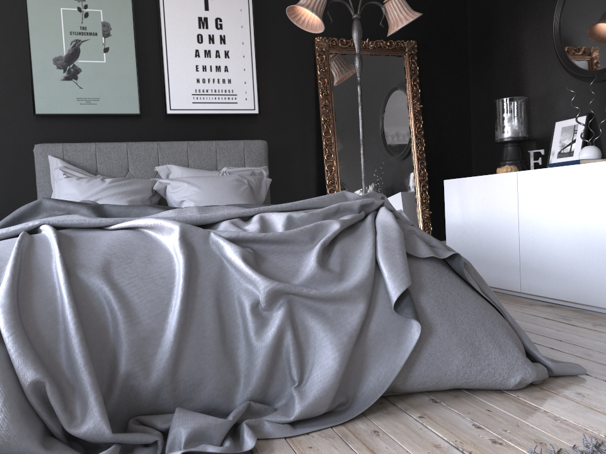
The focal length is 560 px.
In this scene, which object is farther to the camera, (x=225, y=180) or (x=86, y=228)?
(x=225, y=180)

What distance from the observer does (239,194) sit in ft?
13.1

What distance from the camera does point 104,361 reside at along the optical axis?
174 centimetres

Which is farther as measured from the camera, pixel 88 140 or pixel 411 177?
pixel 411 177

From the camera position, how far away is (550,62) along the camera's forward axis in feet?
14.5

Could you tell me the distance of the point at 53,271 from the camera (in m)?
1.83

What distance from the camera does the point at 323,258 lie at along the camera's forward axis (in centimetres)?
208

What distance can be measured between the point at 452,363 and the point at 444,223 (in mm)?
3502

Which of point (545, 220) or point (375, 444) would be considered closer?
point (375, 444)

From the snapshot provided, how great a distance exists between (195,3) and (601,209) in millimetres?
3386

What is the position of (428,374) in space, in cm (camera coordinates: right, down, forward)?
(45, 53, 199)

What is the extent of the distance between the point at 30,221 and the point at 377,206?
150 cm

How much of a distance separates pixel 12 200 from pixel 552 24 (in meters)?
4.35

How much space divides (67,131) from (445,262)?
3.28 metres

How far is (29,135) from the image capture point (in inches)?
168

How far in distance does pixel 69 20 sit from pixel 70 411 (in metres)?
3.61

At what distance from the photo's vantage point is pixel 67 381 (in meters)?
1.63

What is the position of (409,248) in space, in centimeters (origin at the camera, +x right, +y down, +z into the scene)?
(43, 9, 224)

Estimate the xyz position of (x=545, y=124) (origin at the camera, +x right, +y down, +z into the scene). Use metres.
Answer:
(1.93, -0.81, 4.50)

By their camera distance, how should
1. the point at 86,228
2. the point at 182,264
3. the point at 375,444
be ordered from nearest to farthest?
1. the point at 375,444
2. the point at 182,264
3. the point at 86,228

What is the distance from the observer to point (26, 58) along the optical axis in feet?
13.9

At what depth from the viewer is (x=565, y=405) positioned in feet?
6.19

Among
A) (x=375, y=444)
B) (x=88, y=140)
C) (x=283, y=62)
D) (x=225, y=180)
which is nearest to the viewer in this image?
(x=375, y=444)
